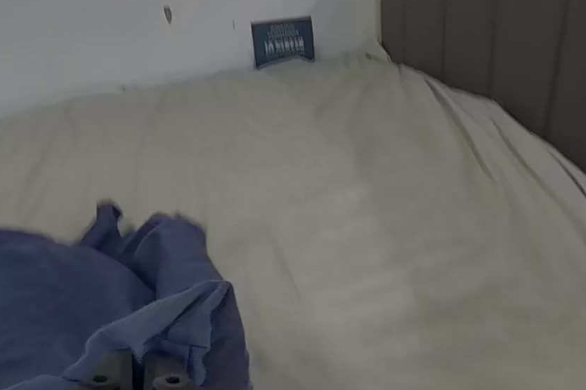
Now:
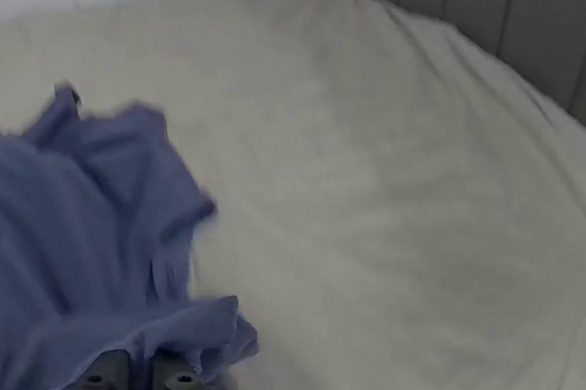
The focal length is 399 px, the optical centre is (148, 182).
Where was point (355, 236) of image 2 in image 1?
[385, 359]
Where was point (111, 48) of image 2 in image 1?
[157, 142]
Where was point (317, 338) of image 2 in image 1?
out of view
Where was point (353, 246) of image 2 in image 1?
[383, 369]
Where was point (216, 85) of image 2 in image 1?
[258, 190]
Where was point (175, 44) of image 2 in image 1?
[220, 139]
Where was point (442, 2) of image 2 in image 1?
[484, 76]
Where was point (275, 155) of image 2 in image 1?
[313, 271]
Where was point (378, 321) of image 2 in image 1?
out of view
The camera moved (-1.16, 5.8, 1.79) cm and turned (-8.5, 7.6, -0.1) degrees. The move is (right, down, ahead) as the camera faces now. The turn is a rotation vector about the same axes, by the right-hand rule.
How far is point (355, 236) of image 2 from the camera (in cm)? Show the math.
Match in image 1: (385, 359)
Lens distortion: too large to triangulate
Depth by eye ≈ 29.3 cm
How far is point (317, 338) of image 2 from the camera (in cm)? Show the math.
Match in image 1: out of view, so can't triangulate
Depth by eye ≈ 23.7 cm
